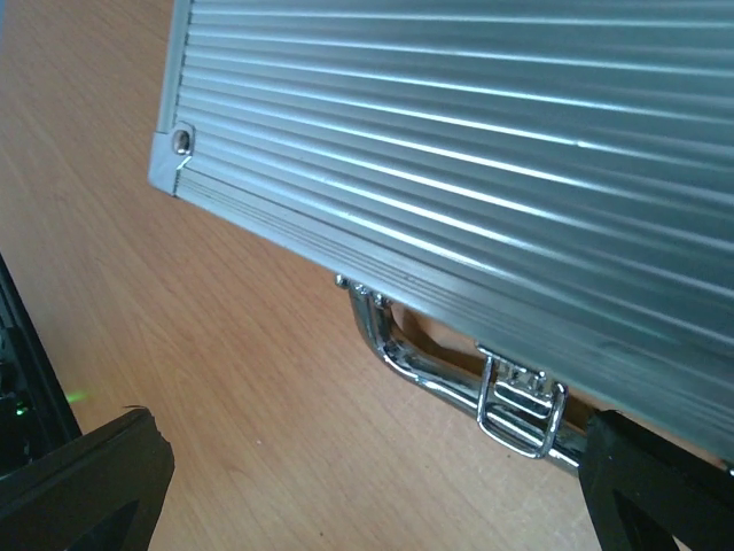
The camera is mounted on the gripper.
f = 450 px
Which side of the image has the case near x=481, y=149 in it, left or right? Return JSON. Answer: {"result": "right"}
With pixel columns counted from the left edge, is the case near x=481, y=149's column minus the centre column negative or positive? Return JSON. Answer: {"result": "positive"}
